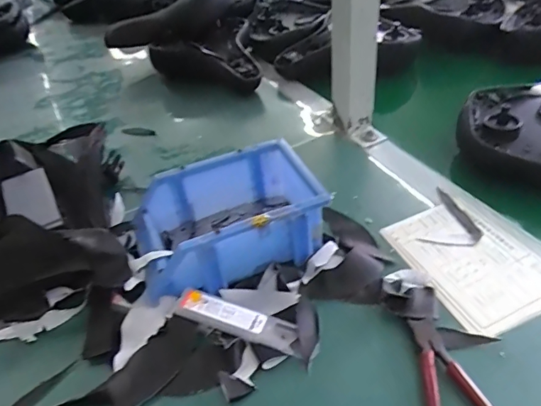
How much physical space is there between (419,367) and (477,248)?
0.153 meters

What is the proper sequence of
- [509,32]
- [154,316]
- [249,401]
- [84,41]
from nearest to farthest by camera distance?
[249,401] < [154,316] < [509,32] < [84,41]

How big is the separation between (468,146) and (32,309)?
516 millimetres

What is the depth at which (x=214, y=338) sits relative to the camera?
0.392 m

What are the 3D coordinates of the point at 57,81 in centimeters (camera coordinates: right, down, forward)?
(-48.2, -27.3, 102.5)

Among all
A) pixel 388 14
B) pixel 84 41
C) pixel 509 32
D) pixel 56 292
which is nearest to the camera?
pixel 56 292

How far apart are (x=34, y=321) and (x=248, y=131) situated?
47.9 centimetres

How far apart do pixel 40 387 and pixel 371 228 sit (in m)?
0.346

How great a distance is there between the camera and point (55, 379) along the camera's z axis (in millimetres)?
382

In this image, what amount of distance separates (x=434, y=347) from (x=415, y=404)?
4.8 centimetres

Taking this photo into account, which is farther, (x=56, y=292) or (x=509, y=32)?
(x=509, y=32)

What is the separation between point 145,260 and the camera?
421mm

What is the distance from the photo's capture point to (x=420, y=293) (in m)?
0.403

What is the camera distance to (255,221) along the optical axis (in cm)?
39.8

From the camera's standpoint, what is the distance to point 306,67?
81.3 cm

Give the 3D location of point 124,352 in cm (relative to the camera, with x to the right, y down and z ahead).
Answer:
(-12.4, 12.7, 38.5)

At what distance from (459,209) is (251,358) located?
0.917 feet

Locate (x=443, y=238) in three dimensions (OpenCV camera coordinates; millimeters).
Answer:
(177, 37, 464)

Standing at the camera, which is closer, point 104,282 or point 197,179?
point 104,282

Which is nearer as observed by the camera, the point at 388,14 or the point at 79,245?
the point at 79,245

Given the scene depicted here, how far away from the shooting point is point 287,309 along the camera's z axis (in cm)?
39.7

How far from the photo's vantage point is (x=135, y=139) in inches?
28.43

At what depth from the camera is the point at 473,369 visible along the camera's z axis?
1.154 ft
